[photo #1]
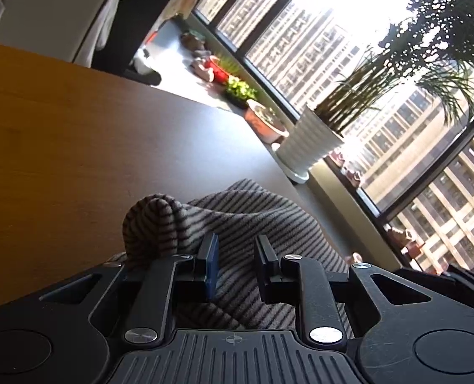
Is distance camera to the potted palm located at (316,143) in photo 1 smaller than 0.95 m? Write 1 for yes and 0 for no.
0

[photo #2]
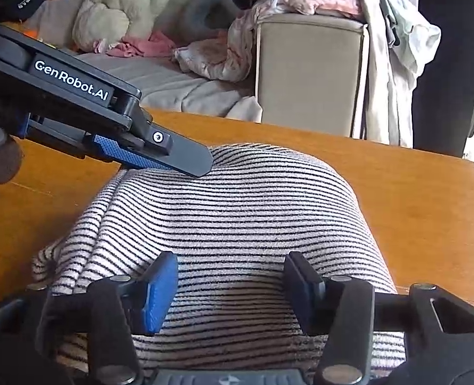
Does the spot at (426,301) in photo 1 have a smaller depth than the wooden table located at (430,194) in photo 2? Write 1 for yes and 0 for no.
1

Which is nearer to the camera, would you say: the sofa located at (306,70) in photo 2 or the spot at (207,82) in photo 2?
sofa located at (306,70) in photo 2

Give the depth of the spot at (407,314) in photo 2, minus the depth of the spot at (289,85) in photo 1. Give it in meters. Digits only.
-2.498

